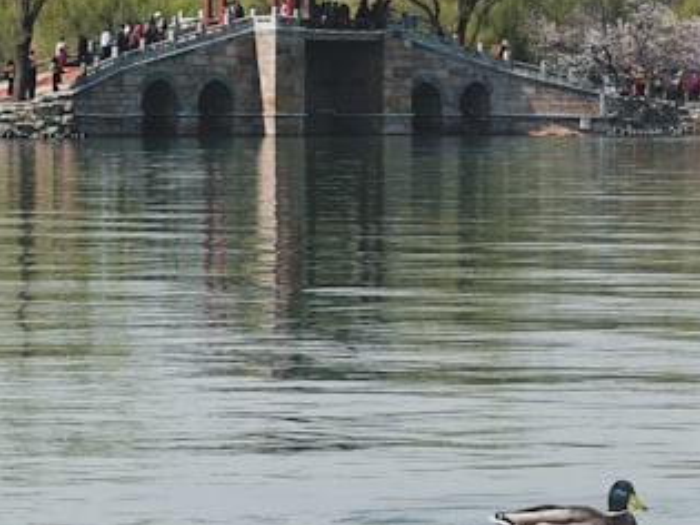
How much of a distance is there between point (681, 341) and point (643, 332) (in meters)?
0.74

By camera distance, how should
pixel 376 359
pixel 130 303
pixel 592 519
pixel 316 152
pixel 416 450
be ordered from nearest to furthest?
pixel 592 519 → pixel 416 450 → pixel 376 359 → pixel 130 303 → pixel 316 152

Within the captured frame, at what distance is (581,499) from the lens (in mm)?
15226

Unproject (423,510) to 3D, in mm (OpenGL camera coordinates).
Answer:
(410, -1390, -14773)

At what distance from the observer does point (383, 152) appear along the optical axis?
78.8 m

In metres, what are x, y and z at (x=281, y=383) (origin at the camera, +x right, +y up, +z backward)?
(-0.53, -0.93, -20.22)

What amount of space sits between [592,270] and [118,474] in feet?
53.2

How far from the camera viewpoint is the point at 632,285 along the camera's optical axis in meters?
29.2

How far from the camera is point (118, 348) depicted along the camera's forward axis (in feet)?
74.2

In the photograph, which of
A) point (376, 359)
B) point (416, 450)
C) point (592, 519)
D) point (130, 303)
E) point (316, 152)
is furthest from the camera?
point (316, 152)

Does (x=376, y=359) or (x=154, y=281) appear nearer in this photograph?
(x=376, y=359)

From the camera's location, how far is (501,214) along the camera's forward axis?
1703 inches

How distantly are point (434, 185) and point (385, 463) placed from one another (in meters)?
38.0

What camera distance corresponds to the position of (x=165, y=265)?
3167 cm

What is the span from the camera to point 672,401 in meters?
19.3

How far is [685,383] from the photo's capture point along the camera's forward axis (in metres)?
20.3

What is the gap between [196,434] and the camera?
1752 centimetres

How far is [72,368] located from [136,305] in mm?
5273

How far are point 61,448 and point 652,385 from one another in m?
5.25

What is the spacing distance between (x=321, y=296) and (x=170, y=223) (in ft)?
42.2

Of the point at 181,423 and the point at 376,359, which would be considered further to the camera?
the point at 376,359

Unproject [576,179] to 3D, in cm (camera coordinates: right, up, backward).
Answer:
(511, 188, -5947)

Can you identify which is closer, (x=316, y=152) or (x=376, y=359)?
(x=376, y=359)
